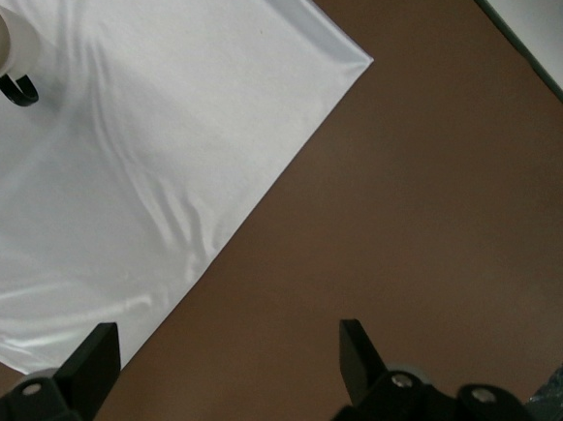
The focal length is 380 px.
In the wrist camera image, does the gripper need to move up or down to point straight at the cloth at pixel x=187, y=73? up
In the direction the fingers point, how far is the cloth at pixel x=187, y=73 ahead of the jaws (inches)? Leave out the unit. 14.7
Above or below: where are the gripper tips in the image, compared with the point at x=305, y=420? above
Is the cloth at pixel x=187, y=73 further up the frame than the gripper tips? yes
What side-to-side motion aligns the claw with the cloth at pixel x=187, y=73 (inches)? left: 3.1
